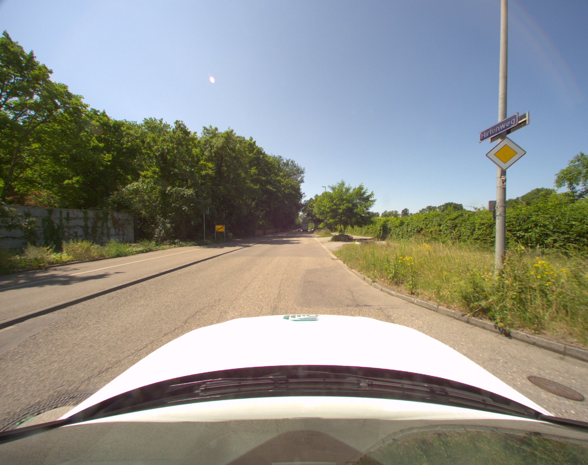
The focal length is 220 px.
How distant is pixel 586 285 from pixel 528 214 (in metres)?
7.62

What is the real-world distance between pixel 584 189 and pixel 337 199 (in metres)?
15.8

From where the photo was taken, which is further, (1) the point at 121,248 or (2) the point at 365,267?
(1) the point at 121,248

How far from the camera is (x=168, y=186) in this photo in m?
18.6

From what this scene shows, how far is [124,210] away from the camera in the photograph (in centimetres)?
1719

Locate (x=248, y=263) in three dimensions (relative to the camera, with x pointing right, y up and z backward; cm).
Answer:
(-214, -138, -940)

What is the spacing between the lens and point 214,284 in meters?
5.87

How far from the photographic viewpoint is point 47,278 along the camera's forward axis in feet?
19.6

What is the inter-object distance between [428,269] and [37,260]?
12.7 meters

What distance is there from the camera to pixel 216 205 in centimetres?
2556

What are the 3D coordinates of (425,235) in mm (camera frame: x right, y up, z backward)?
(8126, -287, -14032)

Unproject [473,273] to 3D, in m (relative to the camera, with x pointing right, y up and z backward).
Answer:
(3.27, -0.78, -4.10)

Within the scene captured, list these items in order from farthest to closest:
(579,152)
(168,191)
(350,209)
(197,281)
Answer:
(350,209) > (168,191) > (579,152) > (197,281)

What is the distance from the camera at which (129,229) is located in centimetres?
1761

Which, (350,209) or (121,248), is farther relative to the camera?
(350,209)

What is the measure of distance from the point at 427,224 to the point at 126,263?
57.0 feet

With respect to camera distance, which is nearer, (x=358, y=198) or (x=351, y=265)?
(x=351, y=265)

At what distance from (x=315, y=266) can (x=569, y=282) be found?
655 centimetres

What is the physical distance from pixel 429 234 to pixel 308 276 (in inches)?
409

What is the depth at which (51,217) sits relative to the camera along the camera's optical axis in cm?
1302

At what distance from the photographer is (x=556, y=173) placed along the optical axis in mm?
10929

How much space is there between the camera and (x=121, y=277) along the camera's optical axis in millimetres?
6258

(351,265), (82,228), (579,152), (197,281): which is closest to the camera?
(197,281)
